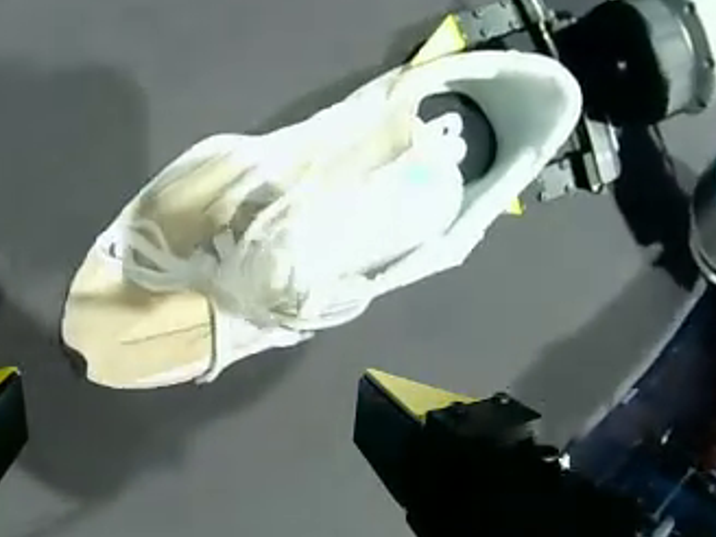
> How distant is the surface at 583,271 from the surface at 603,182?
roughly 152 mm
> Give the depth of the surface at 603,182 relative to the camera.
roughly 256 mm
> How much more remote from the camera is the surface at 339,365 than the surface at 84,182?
roughly 81 mm
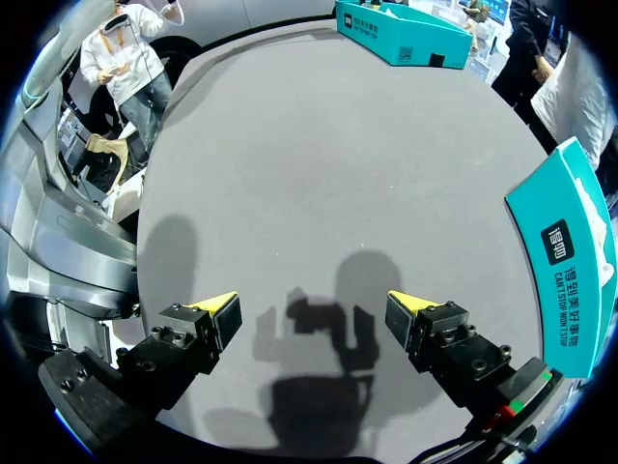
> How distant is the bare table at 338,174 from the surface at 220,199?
roughly 168 mm
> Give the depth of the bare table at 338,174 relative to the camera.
roughly 264 mm
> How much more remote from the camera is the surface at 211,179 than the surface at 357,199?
roughly 38 mm
